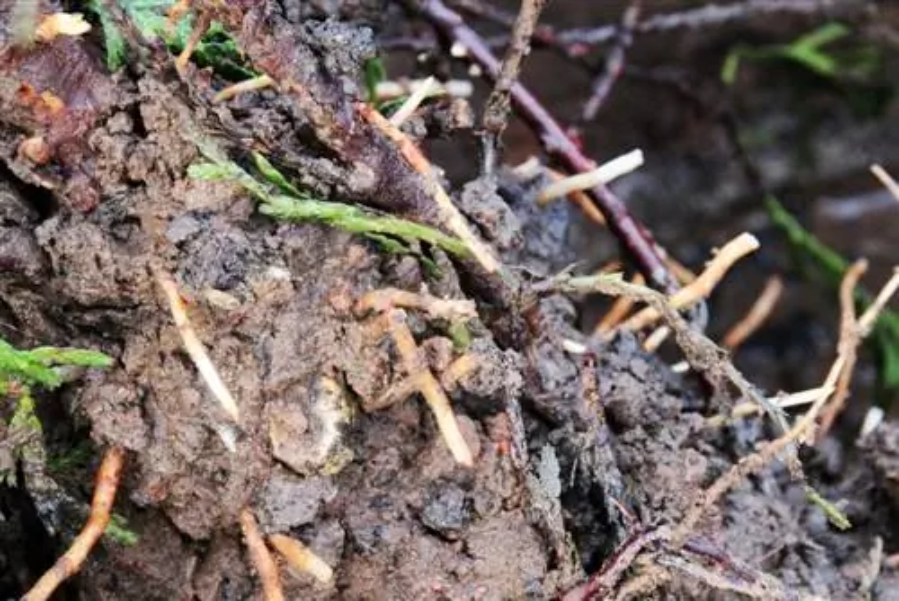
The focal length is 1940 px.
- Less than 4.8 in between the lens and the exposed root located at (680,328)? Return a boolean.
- false
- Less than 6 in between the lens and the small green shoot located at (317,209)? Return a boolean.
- false
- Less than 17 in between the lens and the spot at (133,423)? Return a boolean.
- true
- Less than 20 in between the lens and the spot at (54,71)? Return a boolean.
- true
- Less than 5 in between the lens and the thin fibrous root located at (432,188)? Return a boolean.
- false
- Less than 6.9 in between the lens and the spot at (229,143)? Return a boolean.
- false
